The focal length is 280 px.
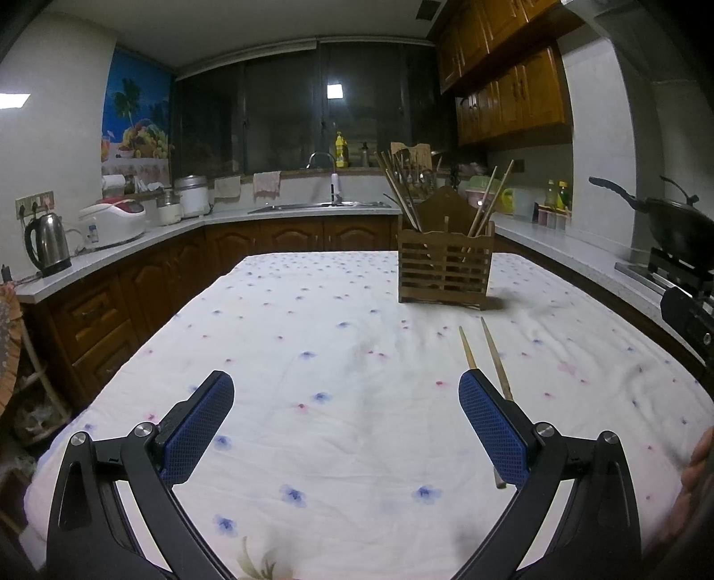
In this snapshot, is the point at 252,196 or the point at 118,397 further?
the point at 252,196

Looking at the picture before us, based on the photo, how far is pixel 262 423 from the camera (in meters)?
0.206

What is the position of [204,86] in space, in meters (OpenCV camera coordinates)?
(-1.231, -1.823, 1.674)

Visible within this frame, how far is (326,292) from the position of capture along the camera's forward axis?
1.555 feet

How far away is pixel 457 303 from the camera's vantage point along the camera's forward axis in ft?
1.351

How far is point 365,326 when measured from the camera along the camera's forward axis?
361 mm

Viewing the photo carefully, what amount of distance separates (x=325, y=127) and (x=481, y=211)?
6.132 feet

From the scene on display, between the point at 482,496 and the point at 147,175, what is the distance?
7.919 feet

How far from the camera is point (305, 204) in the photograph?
6.066 ft

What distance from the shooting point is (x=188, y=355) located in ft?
0.955

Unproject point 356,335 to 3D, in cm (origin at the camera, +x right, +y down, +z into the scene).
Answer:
(1.6, 5.2, 34.3)

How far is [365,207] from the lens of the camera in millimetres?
1494

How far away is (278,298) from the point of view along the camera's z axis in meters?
0.453

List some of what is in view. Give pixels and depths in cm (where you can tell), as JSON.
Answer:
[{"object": "chopsticks", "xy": [495, 358], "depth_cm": 27.6}, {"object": "sink", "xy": [319, 205]}, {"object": "kettle", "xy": [47, 243]}, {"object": "holder", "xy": [445, 268], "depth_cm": 39.1}]

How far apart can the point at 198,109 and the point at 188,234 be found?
1.436 m

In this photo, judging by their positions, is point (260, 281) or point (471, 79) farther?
point (471, 79)

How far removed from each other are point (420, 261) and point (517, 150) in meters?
1.690

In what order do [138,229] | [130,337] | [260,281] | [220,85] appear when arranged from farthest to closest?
[220,85] > [138,229] > [130,337] > [260,281]
